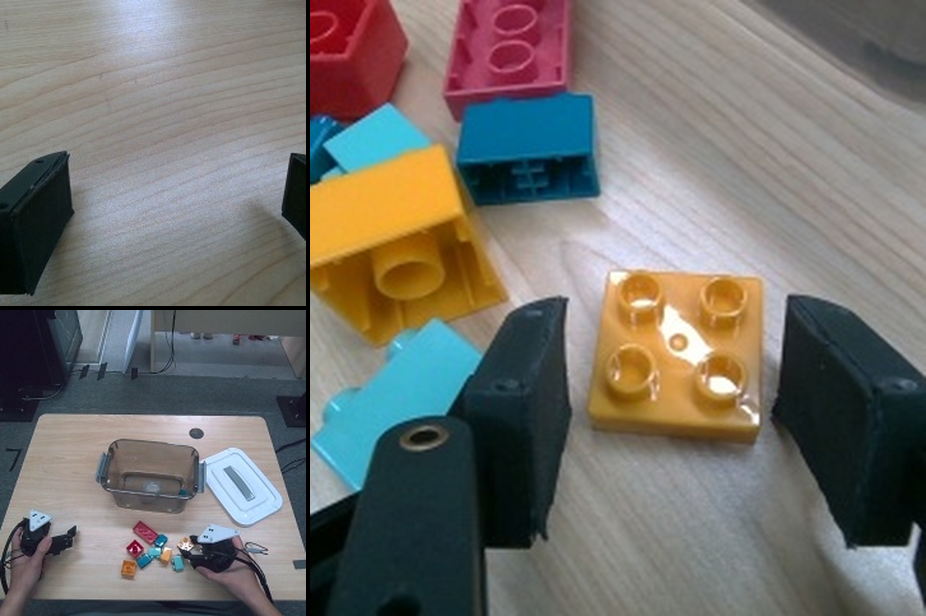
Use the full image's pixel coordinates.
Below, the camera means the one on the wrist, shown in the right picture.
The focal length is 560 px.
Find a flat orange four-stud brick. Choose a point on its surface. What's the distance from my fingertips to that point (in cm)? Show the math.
Where the fingertips would meet: at (672, 340), depth ≈ 11.2 cm
Flat orange four-stud brick: at (677, 355), depth ≈ 10.4 cm
Forward = object depth - fingertip depth = 10.4 - 11.2 = -0.8 cm
Right of the fingertips ≈ 0.0 cm
Down from the fingertips ≈ 0.2 cm
Straight-line distance = √(forward² + right² + down²) = √((-0.8)² + 0.0² + 0.2²) = 0.8 cm
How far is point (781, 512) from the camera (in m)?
0.100
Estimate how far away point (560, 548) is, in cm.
10.0
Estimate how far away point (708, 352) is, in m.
0.101
